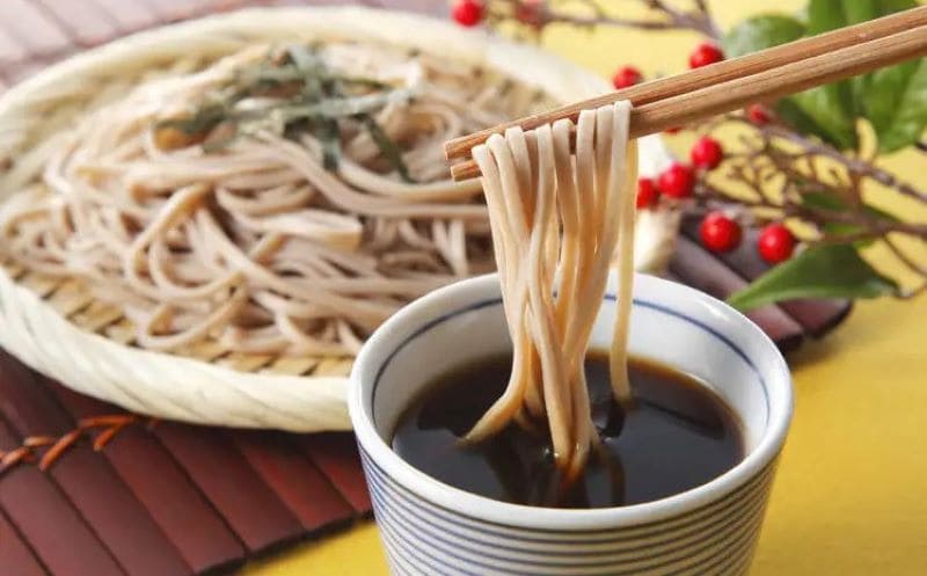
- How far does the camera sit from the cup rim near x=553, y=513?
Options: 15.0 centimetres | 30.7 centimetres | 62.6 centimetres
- 30.7 centimetres
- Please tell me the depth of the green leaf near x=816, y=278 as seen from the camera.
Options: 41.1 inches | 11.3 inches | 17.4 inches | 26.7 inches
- 17.4 inches
